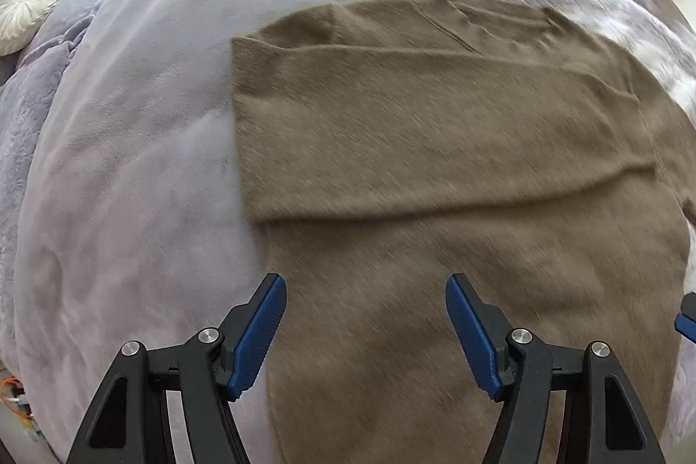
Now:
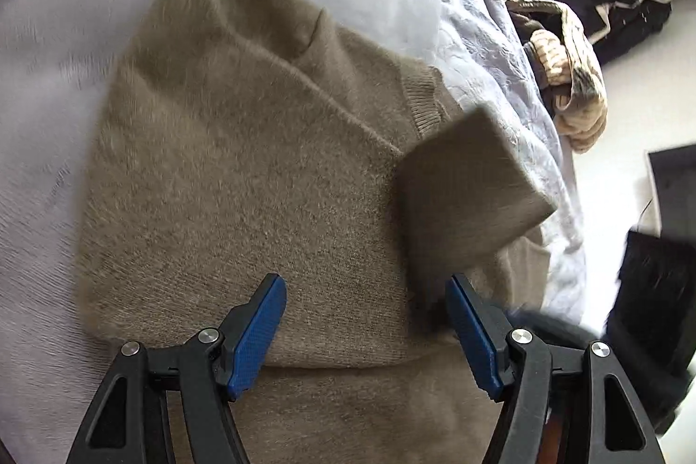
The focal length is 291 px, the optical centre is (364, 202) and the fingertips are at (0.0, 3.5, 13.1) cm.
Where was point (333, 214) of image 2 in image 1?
[396, 110]
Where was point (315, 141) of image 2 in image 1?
[365, 75]
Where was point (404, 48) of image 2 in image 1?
out of view
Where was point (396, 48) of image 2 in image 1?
out of view
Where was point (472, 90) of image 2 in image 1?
out of view
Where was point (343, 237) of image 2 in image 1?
[409, 122]
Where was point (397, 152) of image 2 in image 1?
[433, 52]
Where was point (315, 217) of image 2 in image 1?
[383, 117]
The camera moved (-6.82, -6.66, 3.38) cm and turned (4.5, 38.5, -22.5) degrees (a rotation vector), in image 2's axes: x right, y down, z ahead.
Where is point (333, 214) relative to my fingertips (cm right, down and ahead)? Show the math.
Match in image 1: (396, 110)
Lens distortion: small
Without the rotation = (396, 110) rotated by (-4.5, -38.5, 22.5) degrees = (224, 104)
Shift in y = 104 - 214 = -110 px
Pixels from centre = 104 - 202 = -98 px
Depth = (focal length * move down - pixels from centre * move ahead) / shift = (291 * (-6.66) - (-98) * 3.38) / (-110) = (-1938.06 - (-331.24)) / (-110) = -1606.82 / (-110) = 14.6 cm
Right of the camera = (x - centre x) * depth / focal length = (333 - 364) * 14.6 / 291 = -1.6 cm
Down from the camera = (y - centre y) * depth / focal length = (214 - 202) * 14.6 / 291 = 0.6 cm
From the fingertips = (right, down, depth) - fingertips = (-1.6, 0.6, 14.6) - (0.0, 3.5, 13.1) = (-1.6, -2.9, 1.5) cm
Would closing now pinch that exact spot? no
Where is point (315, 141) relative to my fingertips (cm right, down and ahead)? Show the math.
Match in image 1: (365, 75)
Lens distortion: small
Without the rotation = (365, 75) rotated by (-4.5, -38.5, 22.5) degrees = (205, 49)
Shift in x = 205 - 315 = -110 px
Pixels from centre = 205 - 364 = -159 px
Depth = (focal length * move right - pixels from centre * move ahead) / shift = (291 * (-6.82) - (-159) * 3.38) / (-110) = (-1984.62 - (-537.42)) / (-110) = -1447.2 / (-110) = 13.2 cm
Right of the camera = (x - centre x) * depth / focal length = (315 - 364) * 13.2 / 291 = -2.2 cm
Down from the camera = (y - centre y) * depth / focal length = (141 - 202) * 13.2 / 291 = -2.8 cm
From the fingertips = (right, down, depth) - fingertips = (-2.2, -2.8, 13.2) - (0.0, 3.5, 13.1) = (-2.2, -6.3, 0.1) cm
Would closing now pinch that exact spot? no
